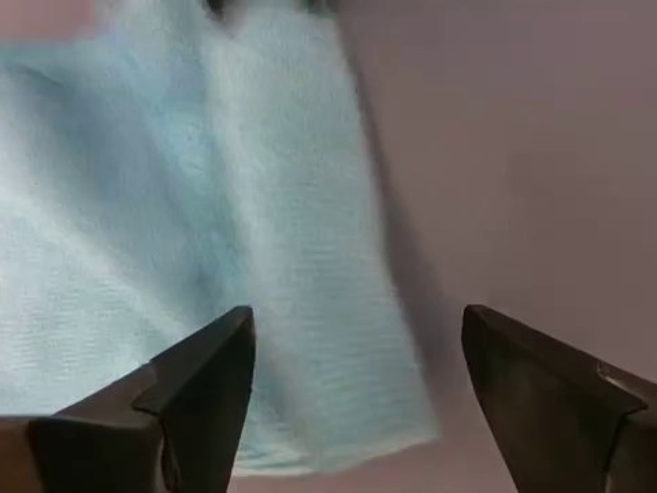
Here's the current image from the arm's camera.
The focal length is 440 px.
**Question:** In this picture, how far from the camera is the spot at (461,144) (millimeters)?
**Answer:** 128mm, roughly.

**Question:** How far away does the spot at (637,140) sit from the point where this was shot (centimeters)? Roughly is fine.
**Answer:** Looks like 12cm.

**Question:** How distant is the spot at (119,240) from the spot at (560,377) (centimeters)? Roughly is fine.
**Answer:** Estimated: 12cm.

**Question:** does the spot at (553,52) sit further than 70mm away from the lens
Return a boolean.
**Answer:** true

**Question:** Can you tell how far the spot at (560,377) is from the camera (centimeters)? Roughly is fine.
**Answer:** It's 7cm away.

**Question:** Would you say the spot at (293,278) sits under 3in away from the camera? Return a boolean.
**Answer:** false

